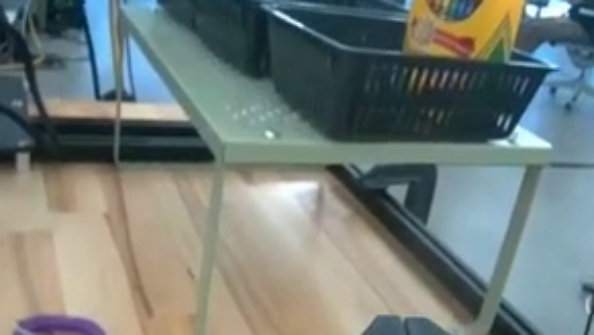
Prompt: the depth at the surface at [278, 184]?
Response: 27.1 inches

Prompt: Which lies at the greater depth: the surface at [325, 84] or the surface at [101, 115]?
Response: the surface at [101, 115]

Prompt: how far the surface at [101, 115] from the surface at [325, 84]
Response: 16.7 inches

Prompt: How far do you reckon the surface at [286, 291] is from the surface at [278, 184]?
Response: 7.9 inches

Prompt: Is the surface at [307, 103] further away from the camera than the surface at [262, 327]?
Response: nope

